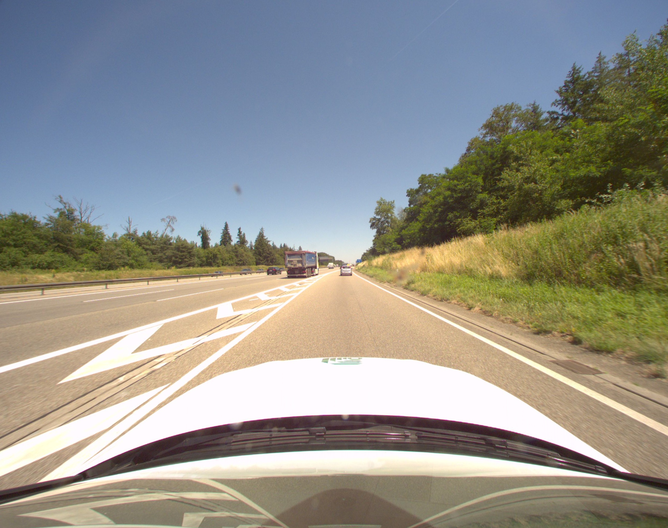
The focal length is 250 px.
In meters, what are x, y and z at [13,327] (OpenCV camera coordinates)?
(-8.57, 1.69, 6.59)

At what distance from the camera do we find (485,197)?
24.0m

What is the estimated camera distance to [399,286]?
15890 mm

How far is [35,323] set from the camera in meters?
7.04

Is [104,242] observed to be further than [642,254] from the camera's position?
Yes

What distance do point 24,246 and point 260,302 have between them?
71.1 meters

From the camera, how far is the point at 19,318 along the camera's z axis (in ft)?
25.9

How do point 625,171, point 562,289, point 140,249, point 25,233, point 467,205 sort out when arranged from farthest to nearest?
point 140,249 > point 25,233 > point 467,205 > point 625,171 > point 562,289

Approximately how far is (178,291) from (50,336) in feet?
33.7

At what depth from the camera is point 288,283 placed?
66.9 ft

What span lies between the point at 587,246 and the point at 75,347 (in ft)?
41.2

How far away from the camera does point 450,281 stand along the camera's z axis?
37.4 feet

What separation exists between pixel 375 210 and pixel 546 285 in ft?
207

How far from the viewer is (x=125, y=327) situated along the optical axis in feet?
20.7

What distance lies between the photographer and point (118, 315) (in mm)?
7908

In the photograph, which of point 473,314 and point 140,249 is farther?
point 140,249

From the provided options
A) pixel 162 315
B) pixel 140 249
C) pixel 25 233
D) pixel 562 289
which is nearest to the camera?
pixel 562 289

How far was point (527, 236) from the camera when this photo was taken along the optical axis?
998 cm

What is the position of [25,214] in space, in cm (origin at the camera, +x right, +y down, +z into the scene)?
(-6358, -963, 5076)

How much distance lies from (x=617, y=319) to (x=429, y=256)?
13.8m

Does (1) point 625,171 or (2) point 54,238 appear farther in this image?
(2) point 54,238

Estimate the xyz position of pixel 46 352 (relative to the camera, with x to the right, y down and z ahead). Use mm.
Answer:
(-5358, 1617, 4582)

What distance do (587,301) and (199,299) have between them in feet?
43.6
